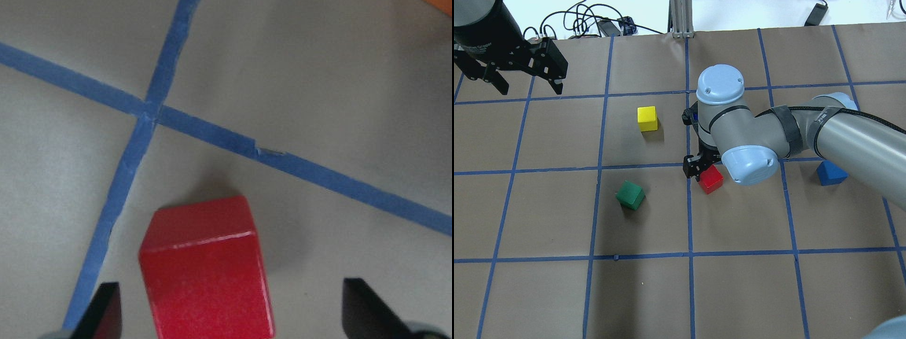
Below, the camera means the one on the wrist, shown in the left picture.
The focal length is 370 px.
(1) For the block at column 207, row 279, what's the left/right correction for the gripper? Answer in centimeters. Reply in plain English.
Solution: About 1.0 cm to the left, I think.
